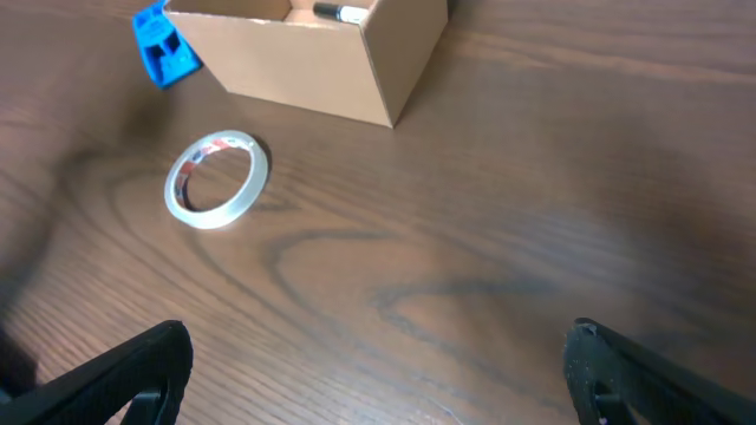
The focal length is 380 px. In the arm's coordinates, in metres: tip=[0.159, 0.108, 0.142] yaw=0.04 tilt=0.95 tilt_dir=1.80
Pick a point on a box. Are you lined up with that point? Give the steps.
Box: at (287, 57)
Spot straight below the gripper: (439, 391)
Error right in the image ~ -0.093 m
Error up in the image ~ 0.231 m
Image right, in the arm's axes = (cos(yaw), sin(yaw)) = (cos(0.04), sin(0.04)) = (0.999, 0.040)
Image up, in the arm's axes = (-sin(yaw), cos(yaw)) = (-0.040, 0.999)
Move = error right * image right + error up * image up = -0.093 * (0.999, 0.040) + 0.231 * (-0.040, 0.999) = (-0.102, 0.227) m
New position = tip + move = (0.159, 0.108) + (-0.102, 0.227) = (0.057, 0.335) m
Length of the move = sqrt((-0.102)**2 + 0.227**2) = 0.249 m
Lined up (within 0.02 m)? 0.249 >= 0.02, so no
